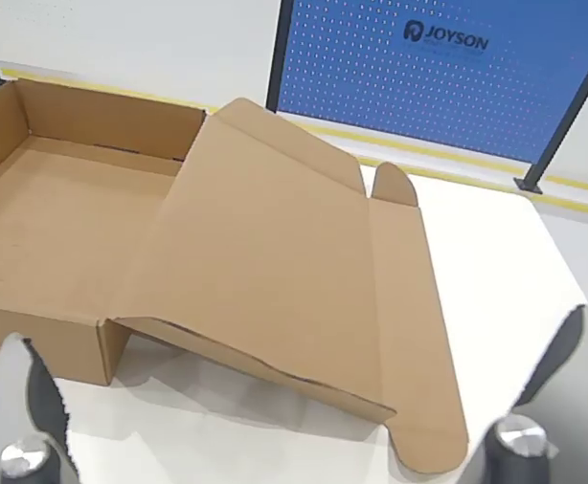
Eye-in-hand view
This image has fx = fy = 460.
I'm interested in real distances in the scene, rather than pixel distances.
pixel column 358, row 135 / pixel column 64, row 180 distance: 2256 millimeters
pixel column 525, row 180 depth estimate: 2639 millimeters
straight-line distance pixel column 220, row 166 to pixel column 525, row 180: 2590 millimeters
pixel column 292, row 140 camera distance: 546 millimeters
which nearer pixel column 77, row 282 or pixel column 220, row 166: pixel column 77, row 282
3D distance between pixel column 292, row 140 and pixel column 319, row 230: 145 millimeters
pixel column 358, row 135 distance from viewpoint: 2599 millimeters
